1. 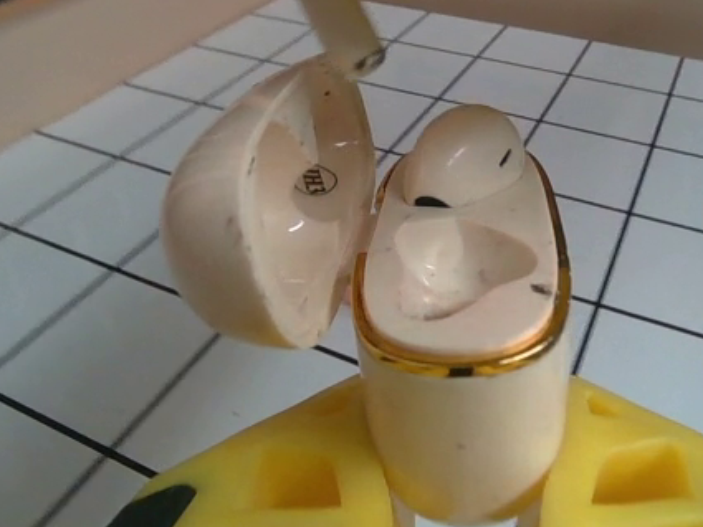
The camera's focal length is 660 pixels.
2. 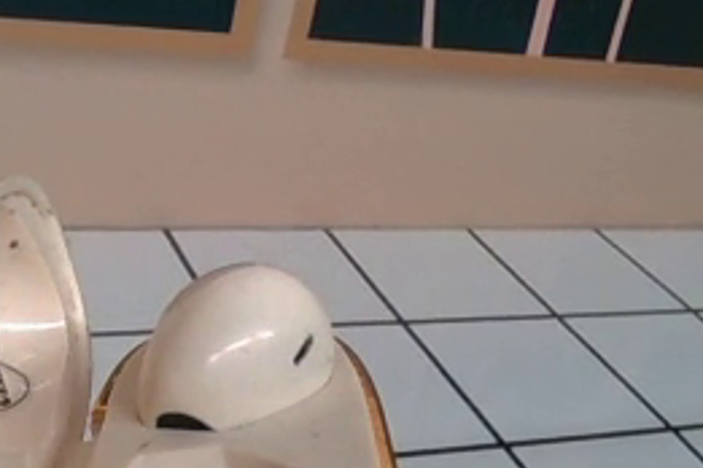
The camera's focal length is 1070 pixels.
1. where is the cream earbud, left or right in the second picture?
left
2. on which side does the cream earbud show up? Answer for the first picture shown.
right
